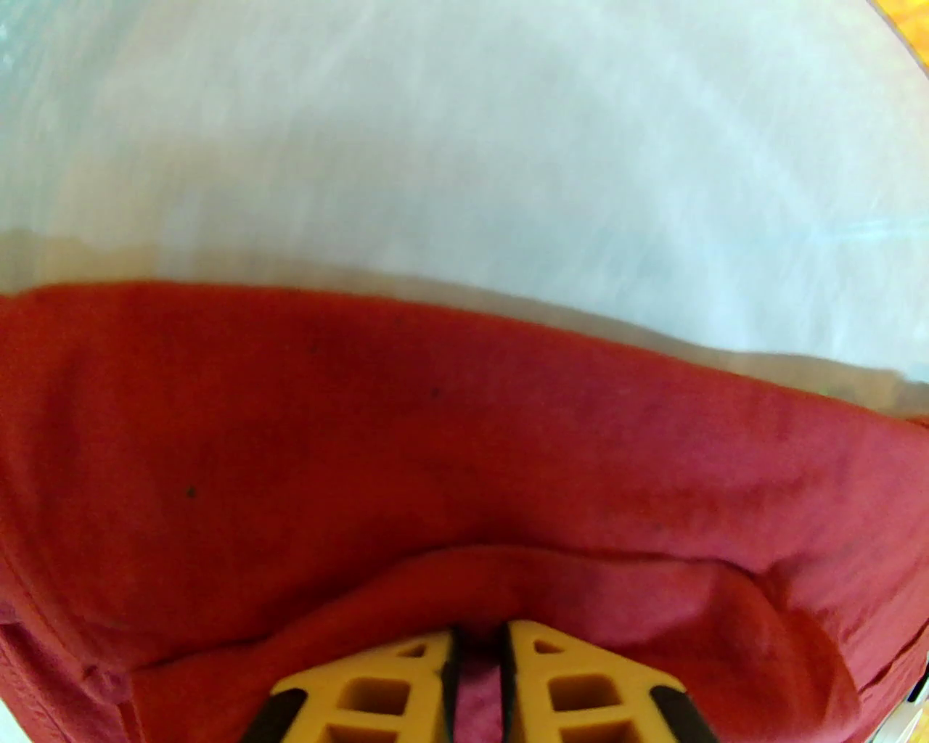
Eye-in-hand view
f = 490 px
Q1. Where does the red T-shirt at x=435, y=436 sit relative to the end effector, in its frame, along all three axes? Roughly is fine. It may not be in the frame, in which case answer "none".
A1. In the tool frame, the red T-shirt at x=435, y=436 is offset from the fingertips by 0 centimeters right, 4 centimeters up and 1 centimeter forward.

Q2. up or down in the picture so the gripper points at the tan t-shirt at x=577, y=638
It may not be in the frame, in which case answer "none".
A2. none

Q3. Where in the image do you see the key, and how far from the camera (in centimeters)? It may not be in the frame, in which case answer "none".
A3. none

